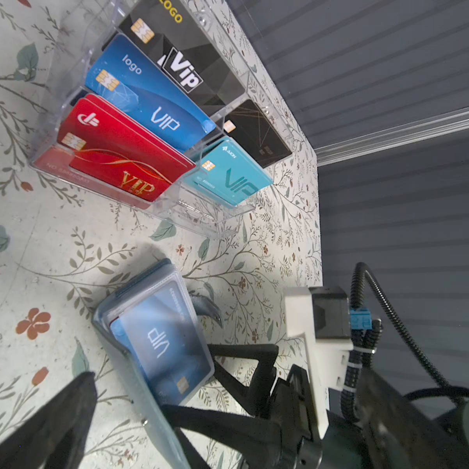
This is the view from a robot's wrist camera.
Operator: Is the blue credit card at pixel (x=124, y=77) to your left, gripper-wise? Yes or no?
Robot: Yes
Operator: The red credit card at pixel (x=121, y=153) is to the right of the end effector, true? Yes or no?
Robot: No
Operator: Compute the depth of the blue credit card at pixel (x=124, y=77) in camera coordinates. Give it in inches.
Robot: 6.1 in
Operator: How much reach is still needed along the approach axis to get level with the red credit card at pixel (x=121, y=153) in inches?
Robot: 4.8 in
Operator: Which vertical way does the arm shift, in its camera's picture, to aim straight at the blue credit card at pixel (x=124, y=77)?
Robot: Up
Operator: In the hand cam, gripper up or down to aim squarely at the red credit card at pixel (x=121, y=153)?
Robot: Up
